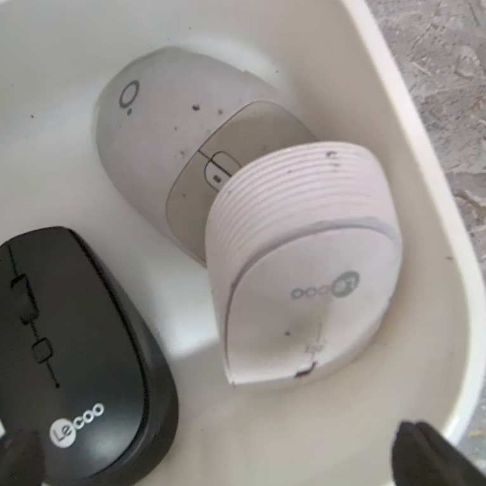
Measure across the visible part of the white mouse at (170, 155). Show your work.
True size: about 5.9 cm
Opposite edges: (129, 202), (246, 72)
Size in pixels = sqrt((246 - 129)^2 + (202 - 72)^2) = 175 px
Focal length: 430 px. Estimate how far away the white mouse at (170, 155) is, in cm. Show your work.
Depth = focal length * true size / size in pixels = 430 * 5.9 / 175 = 14.5 cm
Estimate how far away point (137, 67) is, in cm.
15.8
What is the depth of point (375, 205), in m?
0.116
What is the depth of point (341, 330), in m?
0.128
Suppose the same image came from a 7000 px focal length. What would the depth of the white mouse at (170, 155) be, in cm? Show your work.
Depth = focal length * true size / size in pixels = 7000 * 5.9 / 175 = 236.0 cm
